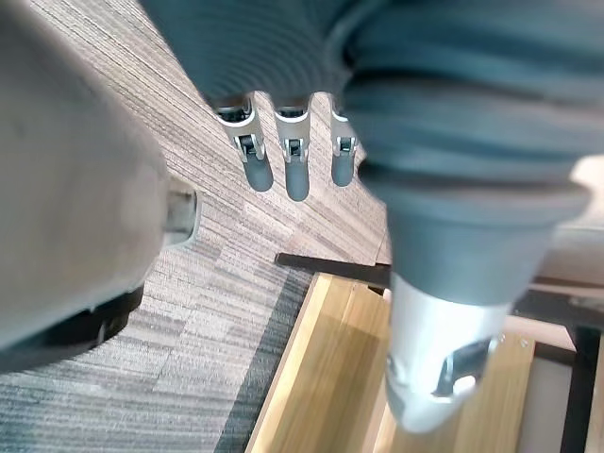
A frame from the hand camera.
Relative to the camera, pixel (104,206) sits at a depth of 87 millimetres.
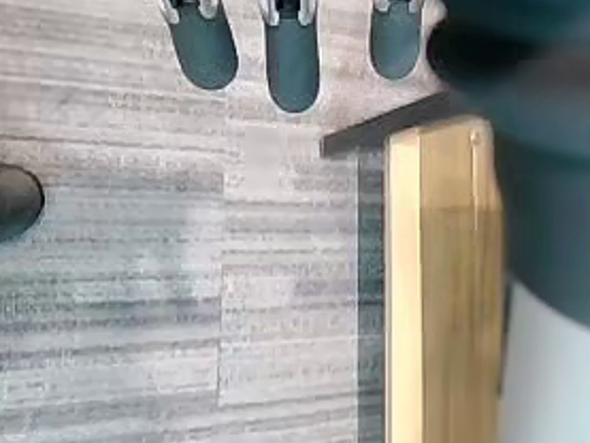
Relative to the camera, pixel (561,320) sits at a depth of 66 millimetres.
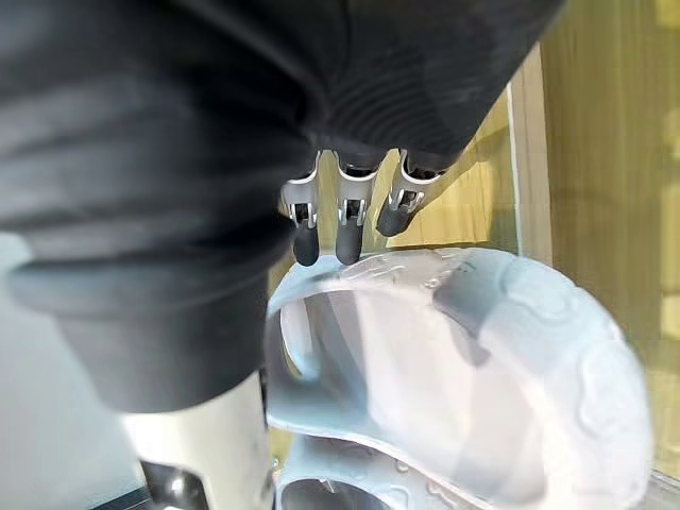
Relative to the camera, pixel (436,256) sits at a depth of 136 millimetres.
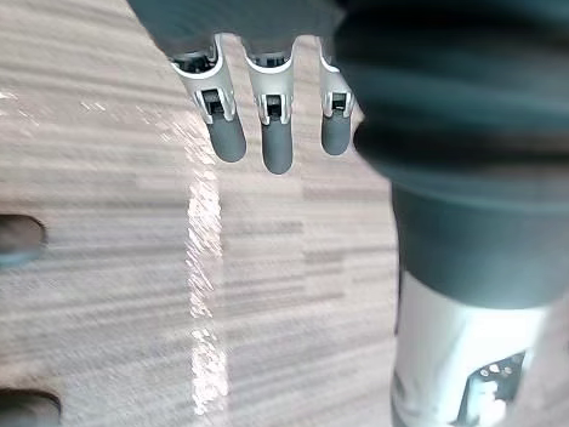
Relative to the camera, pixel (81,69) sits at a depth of 526 millimetres.
